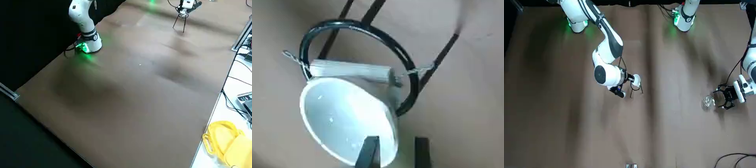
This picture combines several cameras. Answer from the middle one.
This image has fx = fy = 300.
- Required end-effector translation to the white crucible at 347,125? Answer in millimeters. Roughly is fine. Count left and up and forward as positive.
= 33, 3, 29
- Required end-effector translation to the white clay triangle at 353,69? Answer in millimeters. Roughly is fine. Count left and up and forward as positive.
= 27, 39, 22
